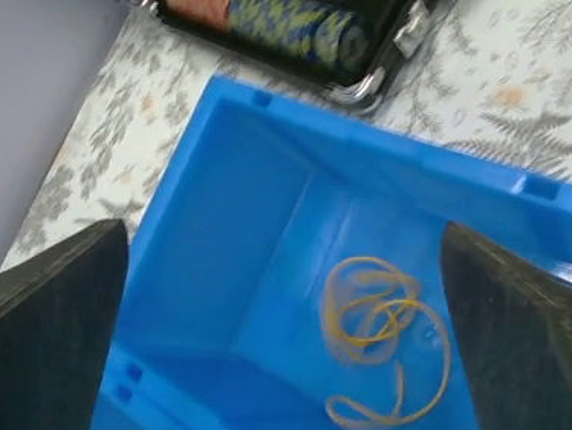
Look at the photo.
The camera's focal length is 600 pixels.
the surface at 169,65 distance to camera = 19.0 inches
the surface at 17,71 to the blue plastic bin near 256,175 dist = 9.9 inches
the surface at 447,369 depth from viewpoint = 12.7 inches
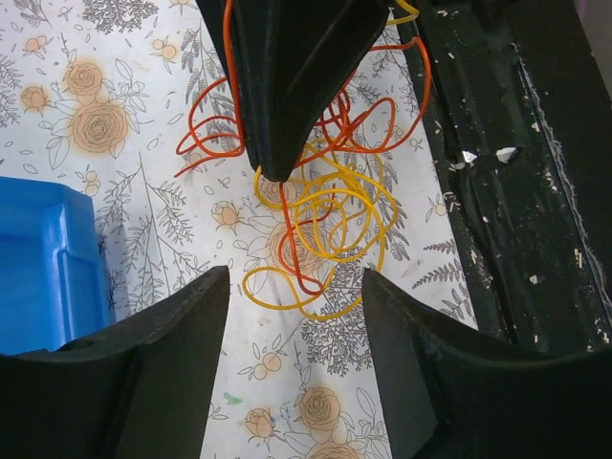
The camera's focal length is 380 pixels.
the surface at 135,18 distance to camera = 11.3 inches
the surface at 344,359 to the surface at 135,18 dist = 11.7 inches
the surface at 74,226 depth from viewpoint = 8.4 inches
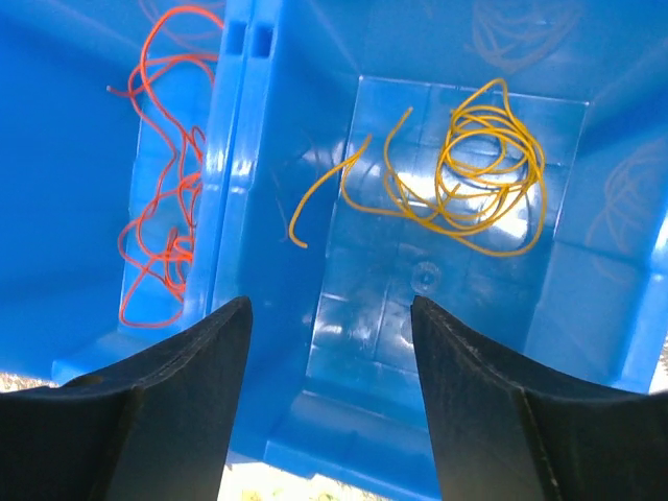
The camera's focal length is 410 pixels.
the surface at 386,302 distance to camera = 9.9 inches
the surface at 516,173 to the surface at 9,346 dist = 11.9 inches
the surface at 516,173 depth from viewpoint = 8.8 inches
